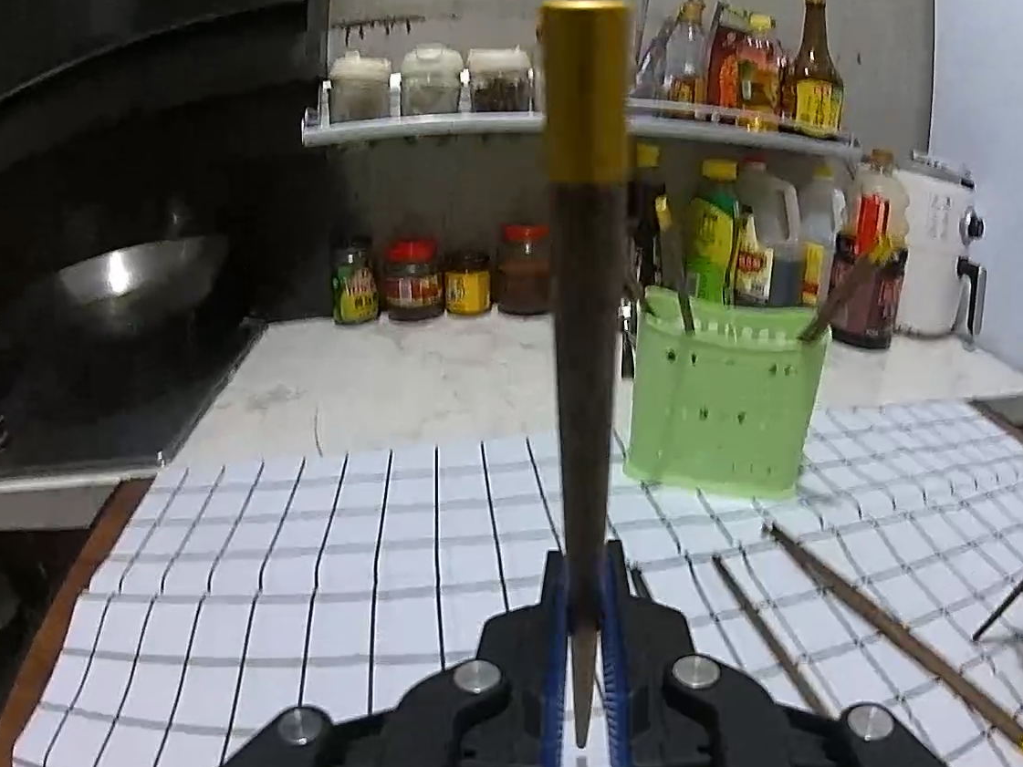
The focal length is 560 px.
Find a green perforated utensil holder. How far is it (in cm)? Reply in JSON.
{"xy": [727, 395], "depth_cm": 39.4}
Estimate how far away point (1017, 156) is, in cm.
65.4
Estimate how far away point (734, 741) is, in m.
0.063
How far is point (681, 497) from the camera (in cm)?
42.5
